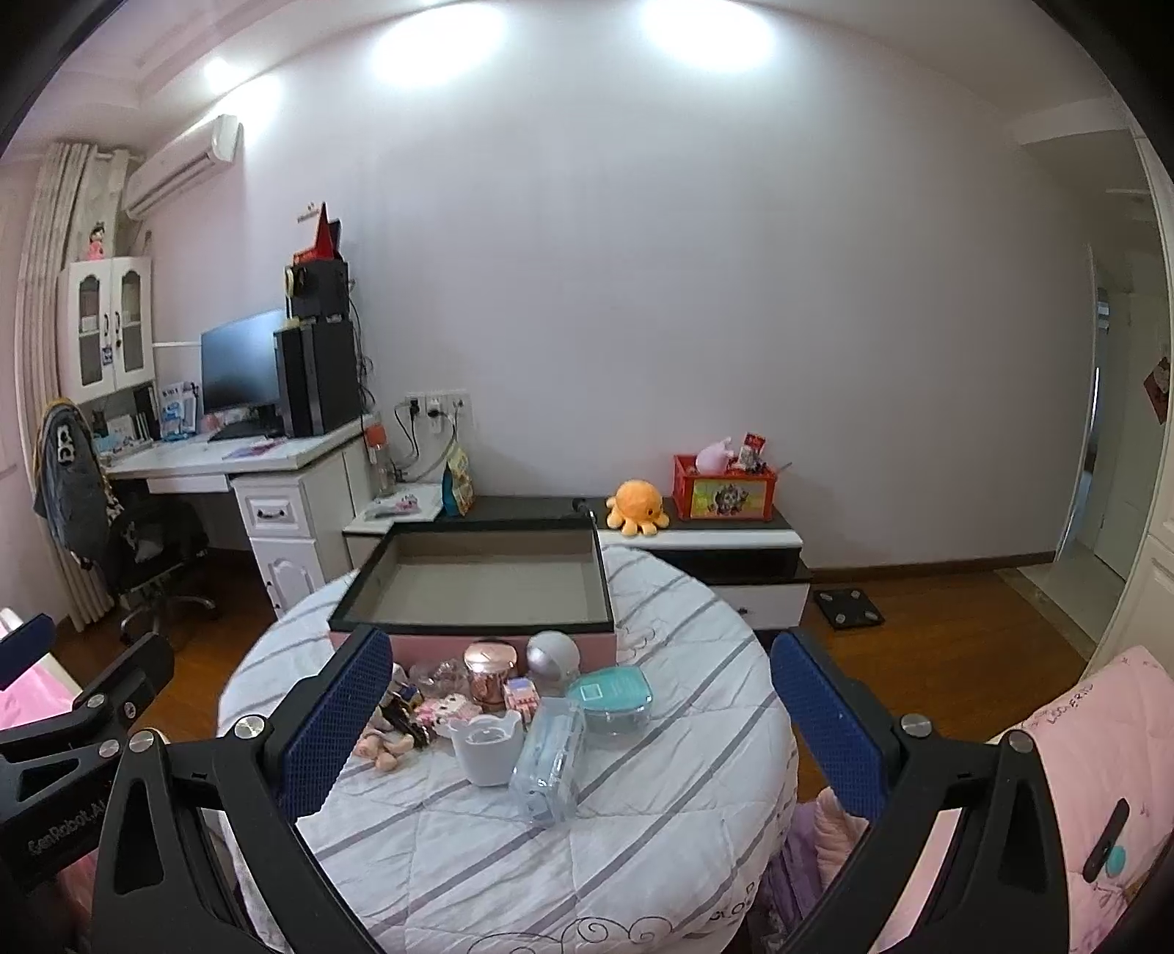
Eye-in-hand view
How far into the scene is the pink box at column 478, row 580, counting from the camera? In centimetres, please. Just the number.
55.2
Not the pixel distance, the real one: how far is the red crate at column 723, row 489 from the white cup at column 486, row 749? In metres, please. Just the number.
1.257
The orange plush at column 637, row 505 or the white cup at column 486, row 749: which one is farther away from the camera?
orange plush
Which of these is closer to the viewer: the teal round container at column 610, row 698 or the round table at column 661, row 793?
round table
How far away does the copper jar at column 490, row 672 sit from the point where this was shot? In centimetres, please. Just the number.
34.8
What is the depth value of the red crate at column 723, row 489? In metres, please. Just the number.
1.399
